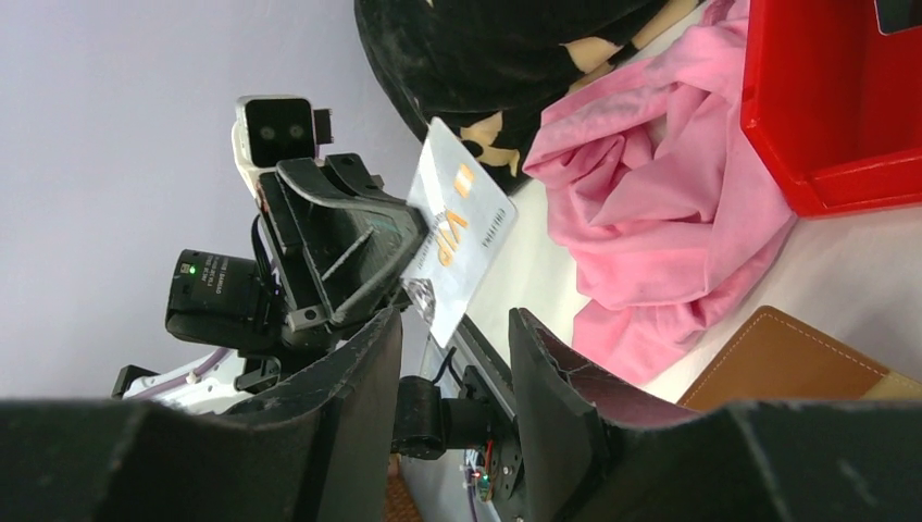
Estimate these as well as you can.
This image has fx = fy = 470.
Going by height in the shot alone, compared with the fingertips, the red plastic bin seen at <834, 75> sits higher.
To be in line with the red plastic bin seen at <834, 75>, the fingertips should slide 20.1 centimetres right.
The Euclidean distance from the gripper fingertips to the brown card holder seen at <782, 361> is 18.9 centimetres.
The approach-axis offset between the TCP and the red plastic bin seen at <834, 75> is 15.2 centimetres.
